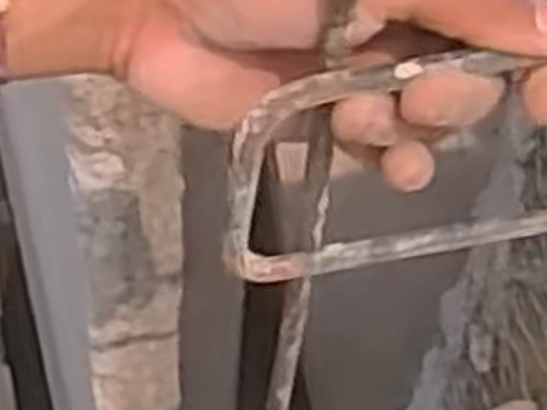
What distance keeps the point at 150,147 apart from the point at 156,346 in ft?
0.925

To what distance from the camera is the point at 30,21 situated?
14.23 inches

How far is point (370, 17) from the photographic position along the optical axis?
1.139 feet

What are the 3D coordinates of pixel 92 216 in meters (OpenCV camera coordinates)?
(-0.126, 0.008, 0.910)

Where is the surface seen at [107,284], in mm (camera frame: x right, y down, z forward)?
(-124, 59, 973)

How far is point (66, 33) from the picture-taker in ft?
1.201

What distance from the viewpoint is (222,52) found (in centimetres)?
36.6

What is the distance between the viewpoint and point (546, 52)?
1.168 feet

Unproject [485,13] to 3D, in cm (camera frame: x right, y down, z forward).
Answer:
(5.6, -5.1, 35.1)

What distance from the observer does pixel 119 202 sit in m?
0.902

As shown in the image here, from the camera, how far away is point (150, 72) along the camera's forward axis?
14.61 inches

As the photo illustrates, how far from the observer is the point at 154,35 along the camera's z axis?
367 millimetres

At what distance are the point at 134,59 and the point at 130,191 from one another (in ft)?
1.741

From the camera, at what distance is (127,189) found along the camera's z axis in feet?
2.929
